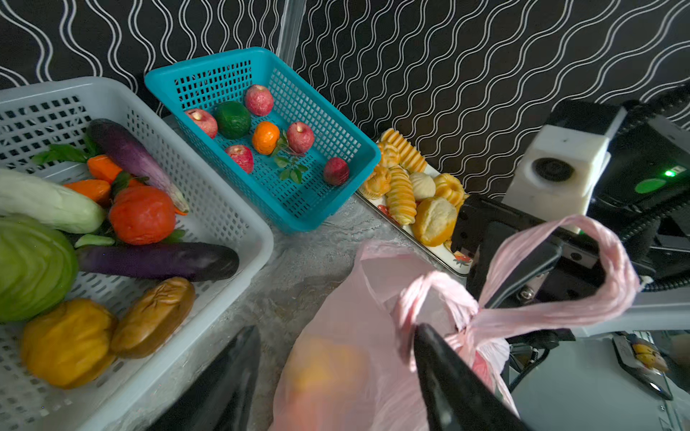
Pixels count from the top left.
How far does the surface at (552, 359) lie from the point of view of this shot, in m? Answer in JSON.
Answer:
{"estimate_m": 0.517}
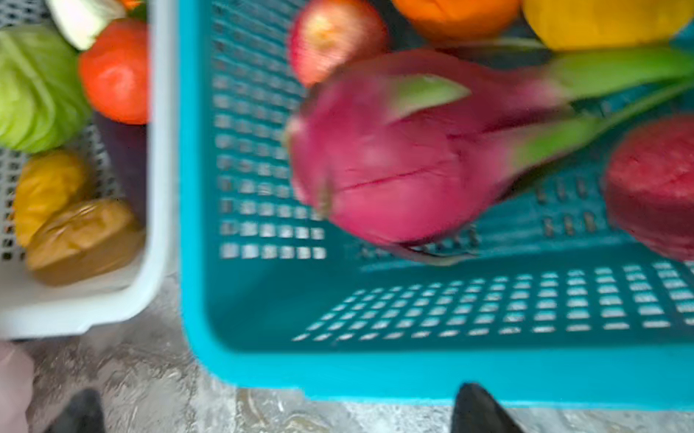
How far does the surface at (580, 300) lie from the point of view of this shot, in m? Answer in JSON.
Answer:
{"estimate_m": 0.205}
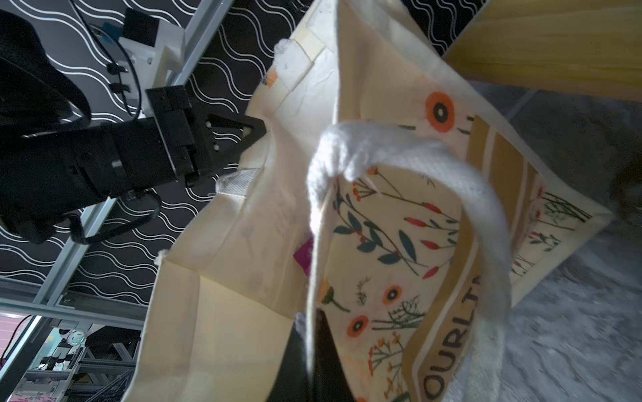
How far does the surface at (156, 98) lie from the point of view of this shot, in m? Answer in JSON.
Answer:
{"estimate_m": 0.165}
